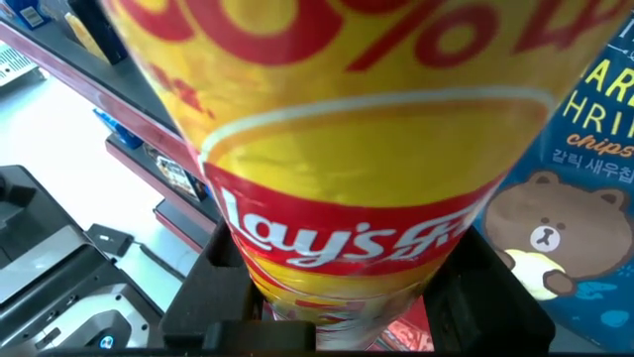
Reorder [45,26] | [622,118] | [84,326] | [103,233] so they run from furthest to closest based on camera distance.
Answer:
[103,233] → [45,26] → [84,326] → [622,118]

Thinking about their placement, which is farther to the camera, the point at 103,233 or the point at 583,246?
the point at 103,233

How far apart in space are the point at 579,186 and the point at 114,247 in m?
1.62

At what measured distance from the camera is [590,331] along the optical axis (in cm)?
21.1

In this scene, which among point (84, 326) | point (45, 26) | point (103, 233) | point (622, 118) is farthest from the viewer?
point (103, 233)

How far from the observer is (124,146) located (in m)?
0.98

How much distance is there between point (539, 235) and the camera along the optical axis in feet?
0.67

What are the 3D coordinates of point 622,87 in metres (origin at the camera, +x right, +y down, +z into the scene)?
(0.176, -0.052, 0.182)

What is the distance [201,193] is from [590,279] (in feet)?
2.59

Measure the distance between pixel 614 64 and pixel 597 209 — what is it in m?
0.08

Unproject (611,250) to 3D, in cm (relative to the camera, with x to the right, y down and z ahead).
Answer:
(17.4, 4.2, 18.6)

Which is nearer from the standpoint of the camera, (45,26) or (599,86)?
(599,86)

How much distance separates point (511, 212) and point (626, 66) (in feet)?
0.34

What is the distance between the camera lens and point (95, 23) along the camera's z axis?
0.46 meters

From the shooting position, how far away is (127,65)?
50.2cm

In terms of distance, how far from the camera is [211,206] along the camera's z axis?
85.5cm

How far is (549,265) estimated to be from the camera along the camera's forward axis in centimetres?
20.4

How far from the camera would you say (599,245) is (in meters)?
0.19

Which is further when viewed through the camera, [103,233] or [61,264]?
[103,233]

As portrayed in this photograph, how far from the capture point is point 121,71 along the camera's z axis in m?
0.50

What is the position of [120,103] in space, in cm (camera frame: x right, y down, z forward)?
(-28.1, -10.8, 46.4)

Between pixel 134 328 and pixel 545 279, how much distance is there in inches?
16.75
